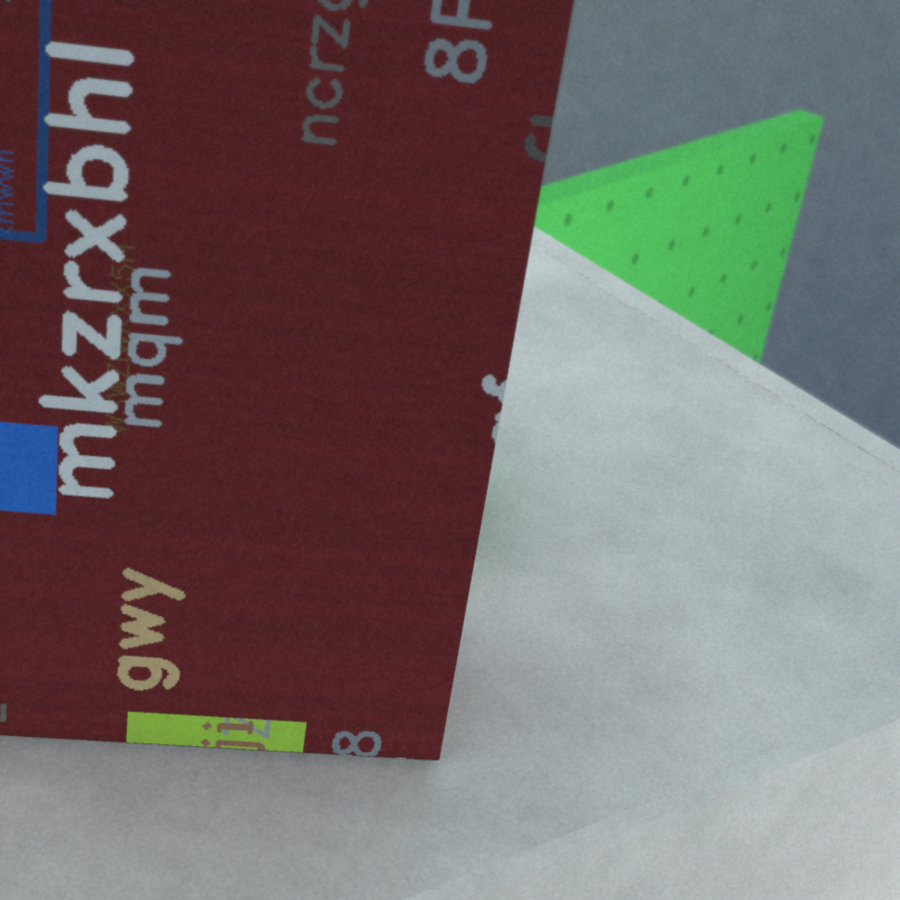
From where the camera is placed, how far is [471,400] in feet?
0.766

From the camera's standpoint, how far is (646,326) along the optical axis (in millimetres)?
446

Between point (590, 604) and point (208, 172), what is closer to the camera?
point (208, 172)

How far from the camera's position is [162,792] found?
0.825 feet

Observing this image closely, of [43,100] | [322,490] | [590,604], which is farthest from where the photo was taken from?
[590,604]

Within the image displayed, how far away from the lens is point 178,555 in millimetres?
243

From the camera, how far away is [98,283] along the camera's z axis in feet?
0.721

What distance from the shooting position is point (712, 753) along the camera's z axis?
280 mm

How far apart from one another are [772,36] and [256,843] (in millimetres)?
2665

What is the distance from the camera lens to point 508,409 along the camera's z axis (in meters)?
0.388

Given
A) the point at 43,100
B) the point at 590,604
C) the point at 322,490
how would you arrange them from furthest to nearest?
the point at 590,604 → the point at 322,490 → the point at 43,100

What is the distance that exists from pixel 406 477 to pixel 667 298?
86.4cm

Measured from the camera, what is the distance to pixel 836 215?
115.34 inches

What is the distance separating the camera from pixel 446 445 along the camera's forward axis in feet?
0.778

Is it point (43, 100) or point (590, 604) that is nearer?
point (43, 100)

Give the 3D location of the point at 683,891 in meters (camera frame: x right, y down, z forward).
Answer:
(0.042, 0.079, 0.280)

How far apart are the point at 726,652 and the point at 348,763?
0.085 meters

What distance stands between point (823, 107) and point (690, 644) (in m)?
2.660

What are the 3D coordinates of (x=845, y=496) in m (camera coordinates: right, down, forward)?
(0.094, 0.011, 0.373)

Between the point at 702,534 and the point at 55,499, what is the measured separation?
0.161 meters

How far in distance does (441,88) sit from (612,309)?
0.248 metres

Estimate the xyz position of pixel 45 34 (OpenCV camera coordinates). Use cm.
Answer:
(-5.2, -5.3, 20.3)

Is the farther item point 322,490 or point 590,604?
point 590,604
